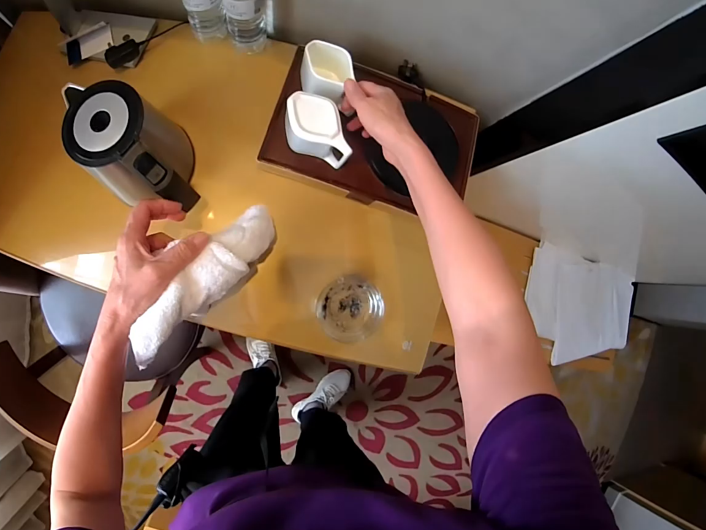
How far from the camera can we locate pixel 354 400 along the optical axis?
1386 mm

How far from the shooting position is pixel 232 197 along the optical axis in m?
0.55

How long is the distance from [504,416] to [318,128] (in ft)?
1.30

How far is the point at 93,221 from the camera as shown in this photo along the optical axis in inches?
28.31

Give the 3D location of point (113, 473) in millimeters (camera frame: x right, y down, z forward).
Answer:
(-258, 245, 314)

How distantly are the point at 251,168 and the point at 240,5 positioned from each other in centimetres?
25.4

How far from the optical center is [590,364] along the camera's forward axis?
5.307ft

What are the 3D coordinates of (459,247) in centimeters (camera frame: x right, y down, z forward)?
(10.7, -1.6, 36.7)

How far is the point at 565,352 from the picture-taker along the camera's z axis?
119.2 cm

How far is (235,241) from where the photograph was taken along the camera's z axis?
0.40 m

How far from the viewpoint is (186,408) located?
48.95 inches

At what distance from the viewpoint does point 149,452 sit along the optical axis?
3.970 ft

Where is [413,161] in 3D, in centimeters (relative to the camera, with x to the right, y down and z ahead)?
(7.0, -11.6, 41.4)

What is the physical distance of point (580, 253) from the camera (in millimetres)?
1176

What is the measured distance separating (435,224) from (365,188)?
220 millimetres

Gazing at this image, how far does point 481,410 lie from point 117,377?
1.158ft

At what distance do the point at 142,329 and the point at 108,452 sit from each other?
15.2 centimetres
